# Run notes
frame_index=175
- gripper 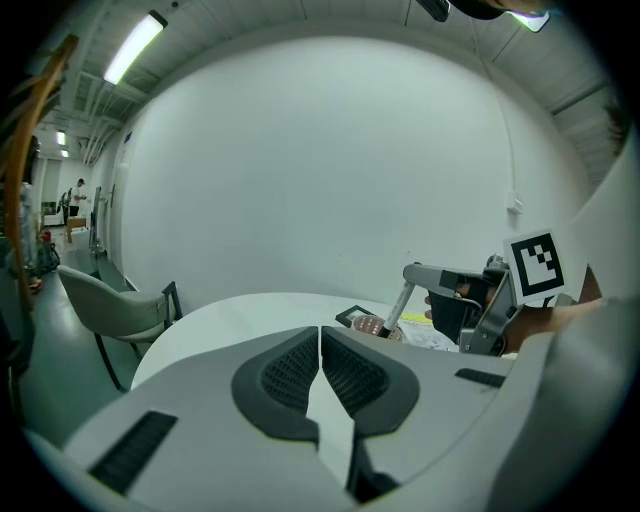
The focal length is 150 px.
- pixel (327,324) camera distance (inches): 14.9
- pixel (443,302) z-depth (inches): 6.3
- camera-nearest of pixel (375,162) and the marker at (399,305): marker at (399,305)
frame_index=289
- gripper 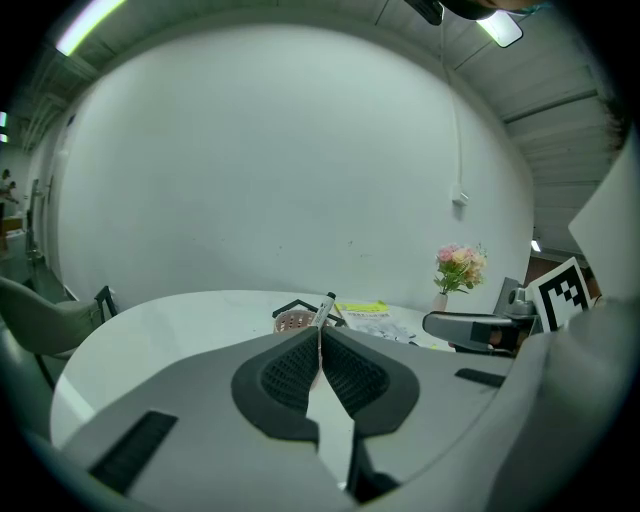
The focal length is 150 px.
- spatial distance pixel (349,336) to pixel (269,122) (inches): 26.8
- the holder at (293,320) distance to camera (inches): 9.1
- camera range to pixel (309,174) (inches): 19.4
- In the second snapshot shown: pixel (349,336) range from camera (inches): 3.5
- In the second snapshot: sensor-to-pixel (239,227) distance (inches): 19.3
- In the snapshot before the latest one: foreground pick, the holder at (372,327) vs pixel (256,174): holder at (372,327)
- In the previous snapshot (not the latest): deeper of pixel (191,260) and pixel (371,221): pixel (191,260)
